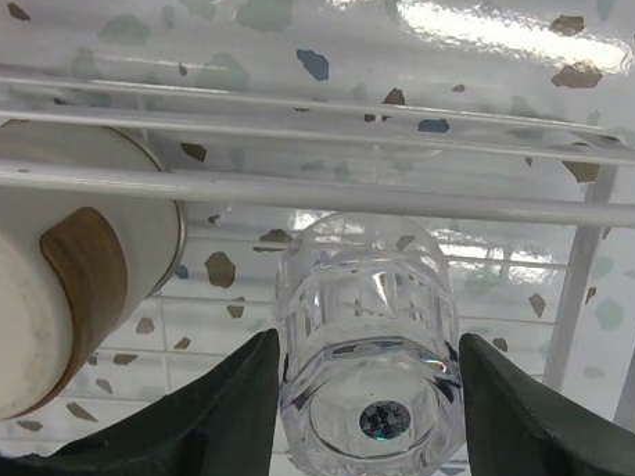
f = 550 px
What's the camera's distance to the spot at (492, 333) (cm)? 27.1 centimeters
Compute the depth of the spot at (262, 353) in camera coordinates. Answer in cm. 12.7 centimeters
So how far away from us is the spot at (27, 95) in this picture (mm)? 250 millimeters
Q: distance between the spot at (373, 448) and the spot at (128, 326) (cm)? 18.5 centimeters
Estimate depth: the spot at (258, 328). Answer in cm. 28.0 centimeters
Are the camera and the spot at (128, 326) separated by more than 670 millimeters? no
